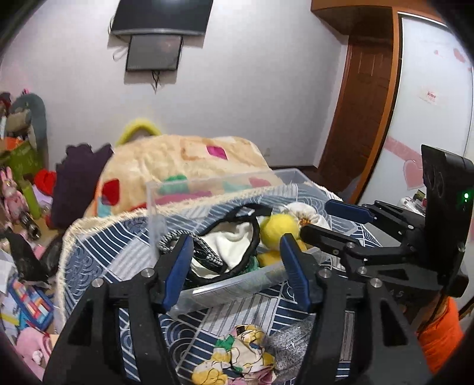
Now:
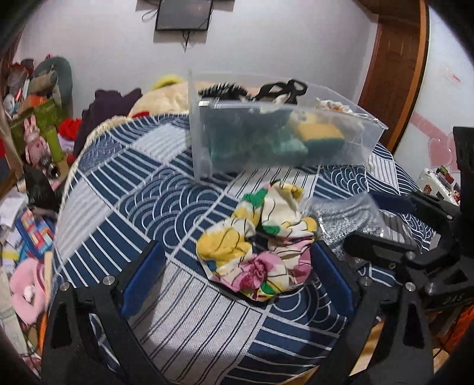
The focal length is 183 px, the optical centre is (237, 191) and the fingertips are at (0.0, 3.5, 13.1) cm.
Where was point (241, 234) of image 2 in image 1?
[220, 371]
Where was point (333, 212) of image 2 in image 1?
[288, 342]
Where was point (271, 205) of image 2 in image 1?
[237, 353]
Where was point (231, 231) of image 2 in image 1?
[212, 370]
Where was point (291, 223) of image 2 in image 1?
[251, 363]
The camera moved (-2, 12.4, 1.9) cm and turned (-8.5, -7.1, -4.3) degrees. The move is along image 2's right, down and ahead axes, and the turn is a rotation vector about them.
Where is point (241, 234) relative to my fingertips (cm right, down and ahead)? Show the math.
Same point in image 1: (220, 371)
Lens distortion: too large to triangulate
Depth by eye ≈ 11.4 cm
Right of the camera = (x - centre x) × depth / focal length = (241 - 237) × 11.4 / 183 = 0.2 cm
Down from the camera = (y - centre y) × depth / focal length = (234 - 191) × 11.4 / 183 = 2.7 cm
Offset = (right, down, depth) - fingertips = (0.2, 2.7, 11.4) - (0.0, 3.5, 13.1) = (0.2, -0.8, -1.7) cm
Is that point where the fingertips would close? maybe
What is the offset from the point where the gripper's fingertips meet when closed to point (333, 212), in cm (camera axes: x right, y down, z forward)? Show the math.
Same point in image 1: (288, 342)
Lens distortion: too large to triangulate
Depth by eye ≈ 12.8 cm
Right of the camera ≈ 7.5 cm
Down from the camera ≈ 1.6 cm
Offset = (right, down, depth) - fingertips = (7.5, 1.6, 12.8) - (0.0, 3.5, 13.1) = (7.5, -1.9, -0.3) cm
Is that point where the fingertips would close? no
